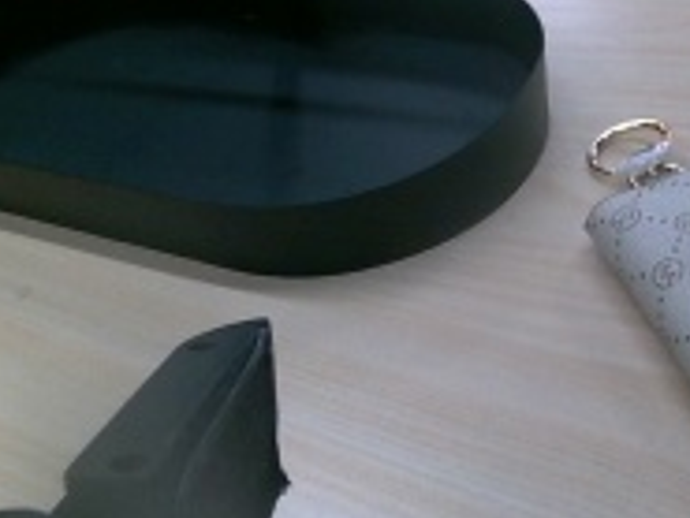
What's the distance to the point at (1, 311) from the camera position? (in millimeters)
Roughly 291 mm.
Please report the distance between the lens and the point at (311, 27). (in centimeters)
Roughly 38.9 cm.
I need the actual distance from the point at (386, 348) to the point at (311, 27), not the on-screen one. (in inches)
The distance is about 8.1 in.
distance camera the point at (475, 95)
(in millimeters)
Close to 314 mm.
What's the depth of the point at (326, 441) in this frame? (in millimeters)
Depth: 214 mm.
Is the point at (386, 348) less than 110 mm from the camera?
No
